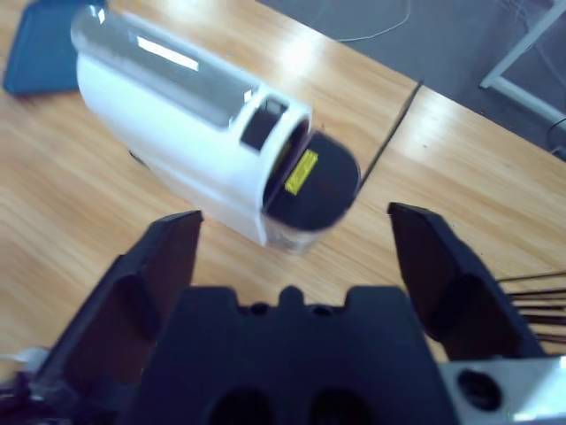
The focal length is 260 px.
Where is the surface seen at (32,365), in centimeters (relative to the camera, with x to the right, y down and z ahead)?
(-34.5, 18.8, 33.6)

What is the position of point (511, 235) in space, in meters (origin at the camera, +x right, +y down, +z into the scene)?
(0.365, 0.017, 0.428)

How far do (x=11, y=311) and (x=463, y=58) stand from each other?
7.134ft

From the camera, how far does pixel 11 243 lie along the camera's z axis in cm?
37.9

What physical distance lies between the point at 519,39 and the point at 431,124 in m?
1.990

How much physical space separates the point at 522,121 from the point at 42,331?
2.097 meters

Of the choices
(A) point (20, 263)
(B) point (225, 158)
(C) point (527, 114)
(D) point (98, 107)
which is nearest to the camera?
(B) point (225, 158)

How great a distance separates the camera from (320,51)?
1.661 ft

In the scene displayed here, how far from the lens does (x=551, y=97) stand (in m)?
1.519

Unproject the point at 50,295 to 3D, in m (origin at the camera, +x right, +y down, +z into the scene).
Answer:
(-0.339, 0.099, 0.365)

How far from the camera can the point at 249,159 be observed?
0.678ft

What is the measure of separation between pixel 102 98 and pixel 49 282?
0.987 feet

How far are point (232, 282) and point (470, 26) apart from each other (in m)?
2.222

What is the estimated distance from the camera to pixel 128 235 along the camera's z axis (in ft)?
1.289

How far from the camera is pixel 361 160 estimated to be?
1.472 feet

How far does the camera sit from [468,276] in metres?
0.073

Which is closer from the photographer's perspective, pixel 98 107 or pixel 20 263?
pixel 98 107

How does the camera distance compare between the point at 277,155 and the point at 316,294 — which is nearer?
the point at 277,155

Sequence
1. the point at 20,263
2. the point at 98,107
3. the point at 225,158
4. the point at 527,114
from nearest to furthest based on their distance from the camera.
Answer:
1. the point at 225,158
2. the point at 98,107
3. the point at 20,263
4. the point at 527,114

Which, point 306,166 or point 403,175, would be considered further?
point 403,175

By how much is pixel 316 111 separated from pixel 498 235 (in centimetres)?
37.0

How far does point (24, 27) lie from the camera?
471mm

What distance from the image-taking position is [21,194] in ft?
1.305
